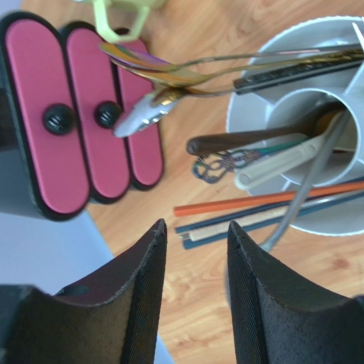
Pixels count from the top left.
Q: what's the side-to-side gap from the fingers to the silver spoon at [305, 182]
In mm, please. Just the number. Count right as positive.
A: +72
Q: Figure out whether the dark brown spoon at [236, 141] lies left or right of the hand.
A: right
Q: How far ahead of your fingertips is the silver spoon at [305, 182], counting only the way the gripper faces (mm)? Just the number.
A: 61
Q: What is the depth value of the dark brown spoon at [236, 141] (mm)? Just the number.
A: 206
